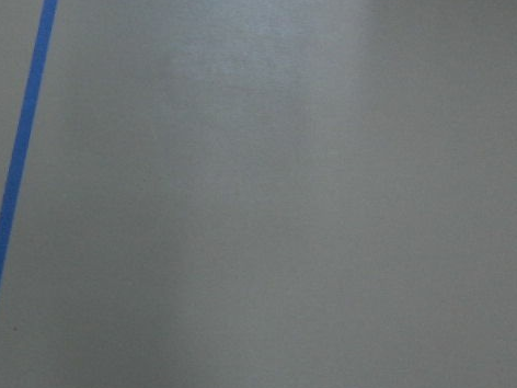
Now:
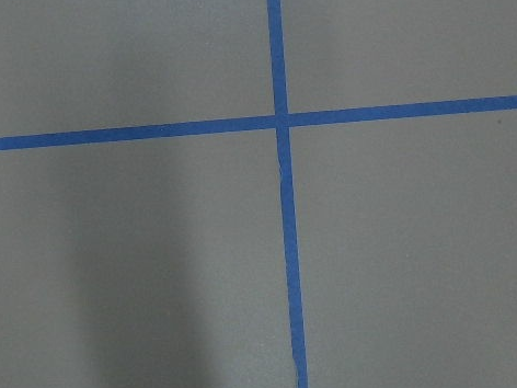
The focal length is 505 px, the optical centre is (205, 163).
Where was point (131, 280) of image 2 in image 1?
out of view
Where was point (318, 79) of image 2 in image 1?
out of view
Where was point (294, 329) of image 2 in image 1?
out of view
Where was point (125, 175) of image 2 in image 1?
out of view
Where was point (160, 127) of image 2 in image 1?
out of view
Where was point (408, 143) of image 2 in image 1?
out of view
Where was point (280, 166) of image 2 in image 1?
out of view
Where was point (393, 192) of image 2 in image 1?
out of view
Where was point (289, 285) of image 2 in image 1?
out of view
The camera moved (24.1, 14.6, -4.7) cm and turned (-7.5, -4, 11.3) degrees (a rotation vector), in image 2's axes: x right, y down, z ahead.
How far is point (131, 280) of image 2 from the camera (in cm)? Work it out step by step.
In image 1: out of view, so can't triangulate
Estimated depth ≈ 39.9 cm
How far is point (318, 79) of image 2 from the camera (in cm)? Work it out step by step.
In image 1: out of view, so can't triangulate
Estimated depth ≈ 39.0 cm
